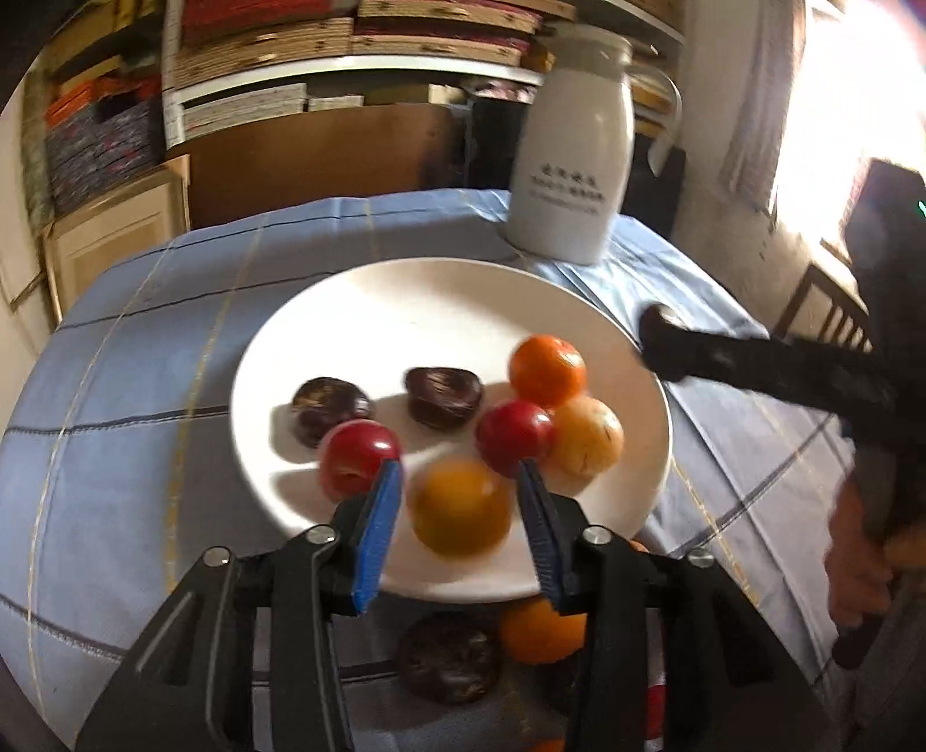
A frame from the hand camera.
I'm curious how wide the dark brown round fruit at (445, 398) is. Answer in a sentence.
From the image, the width of the dark brown round fruit at (445, 398) is estimated at 3.9 cm.
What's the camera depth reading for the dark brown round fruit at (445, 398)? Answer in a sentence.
Seen from the camera, the dark brown round fruit at (445, 398) lies at a depth of 18.9 cm.
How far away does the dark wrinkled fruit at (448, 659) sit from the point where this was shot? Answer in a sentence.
By my estimate, the dark wrinkled fruit at (448, 659) is 10.4 cm from the camera.
